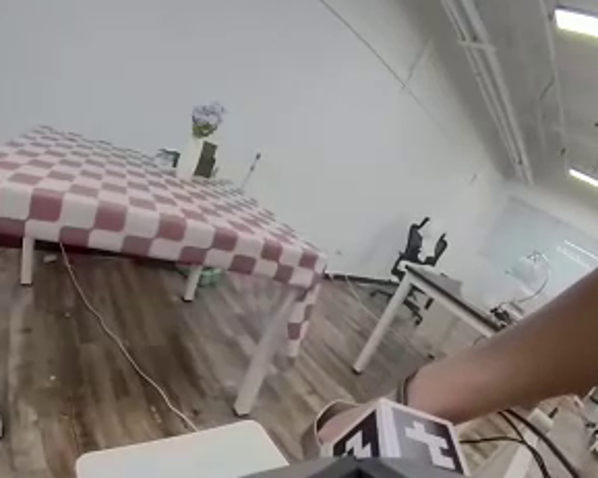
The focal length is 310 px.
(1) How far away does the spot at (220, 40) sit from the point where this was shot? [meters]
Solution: 1.77 meters
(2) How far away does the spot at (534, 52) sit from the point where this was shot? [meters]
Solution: 2.79 meters
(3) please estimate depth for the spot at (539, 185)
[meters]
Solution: 4.62 meters
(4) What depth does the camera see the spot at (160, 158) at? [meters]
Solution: 1.28 meters
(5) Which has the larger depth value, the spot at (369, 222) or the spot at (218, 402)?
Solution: the spot at (369, 222)
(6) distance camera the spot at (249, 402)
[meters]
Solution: 1.11 meters
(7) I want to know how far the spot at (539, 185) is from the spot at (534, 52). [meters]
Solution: 2.69 meters
